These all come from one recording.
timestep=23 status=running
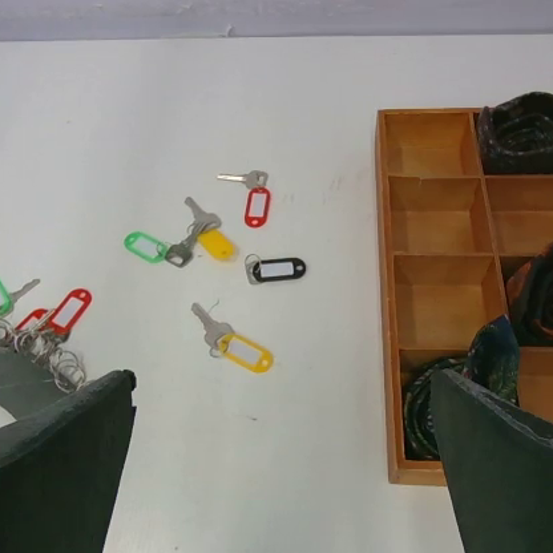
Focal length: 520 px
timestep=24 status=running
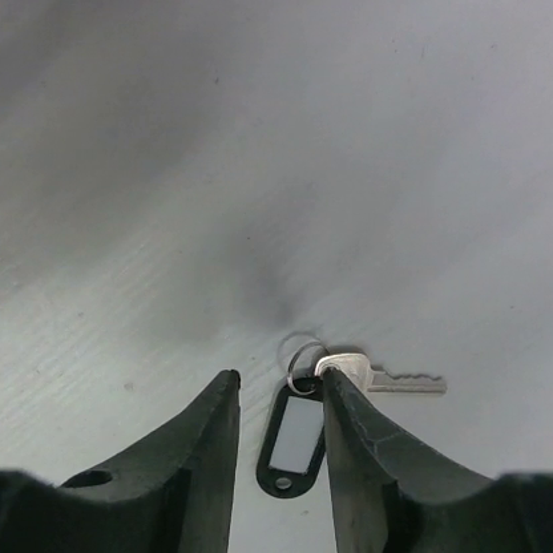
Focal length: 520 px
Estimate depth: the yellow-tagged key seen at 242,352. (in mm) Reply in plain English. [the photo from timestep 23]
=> The z-distance from the camera to the yellow-tagged key seen at 242,352 is 439 millimeters.
